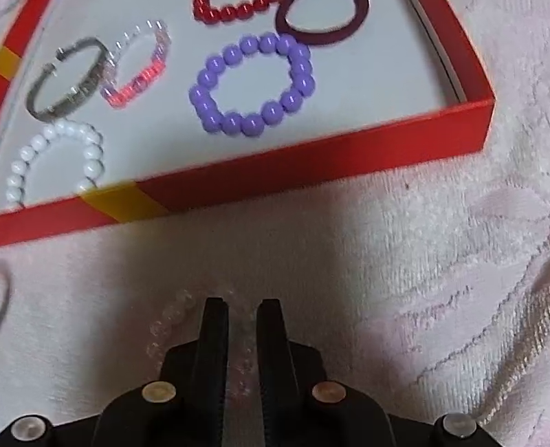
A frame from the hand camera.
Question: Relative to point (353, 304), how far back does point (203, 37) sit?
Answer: 70 mm

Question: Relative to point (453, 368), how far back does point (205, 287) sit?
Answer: 33 mm

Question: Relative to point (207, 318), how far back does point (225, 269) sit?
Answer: 42 mm

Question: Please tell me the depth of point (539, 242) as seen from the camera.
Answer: 127 mm

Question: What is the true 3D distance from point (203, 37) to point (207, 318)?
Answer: 157 mm

